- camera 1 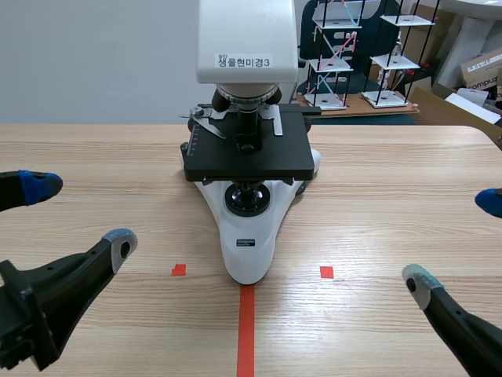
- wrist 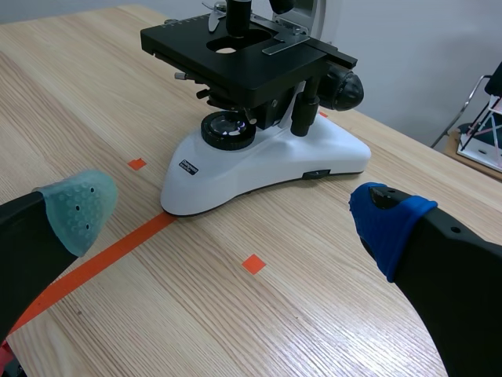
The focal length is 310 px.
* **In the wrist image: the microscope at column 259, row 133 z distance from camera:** 15 inches
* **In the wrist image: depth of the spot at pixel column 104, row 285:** 12 inches
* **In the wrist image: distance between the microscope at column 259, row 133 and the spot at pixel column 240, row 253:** 6 inches
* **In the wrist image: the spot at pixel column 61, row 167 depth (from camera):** 16 inches
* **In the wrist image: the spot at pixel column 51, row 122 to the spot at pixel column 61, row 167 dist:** 4 inches
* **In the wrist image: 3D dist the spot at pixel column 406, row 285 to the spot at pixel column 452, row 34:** 57 inches
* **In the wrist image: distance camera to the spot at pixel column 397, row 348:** 12 inches
